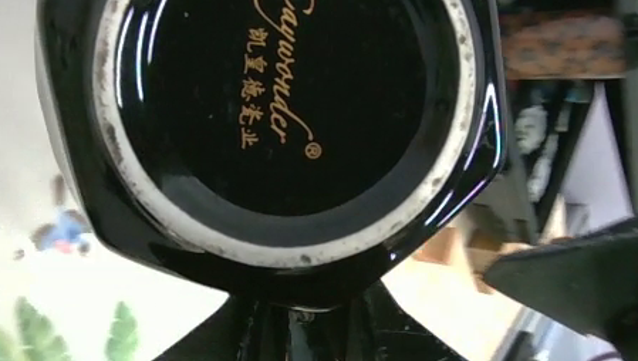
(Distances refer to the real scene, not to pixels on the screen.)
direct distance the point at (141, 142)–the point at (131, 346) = 17.3 centimetres
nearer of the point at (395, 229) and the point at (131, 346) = The point at (395, 229)
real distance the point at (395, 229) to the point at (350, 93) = 2.2 centimetres
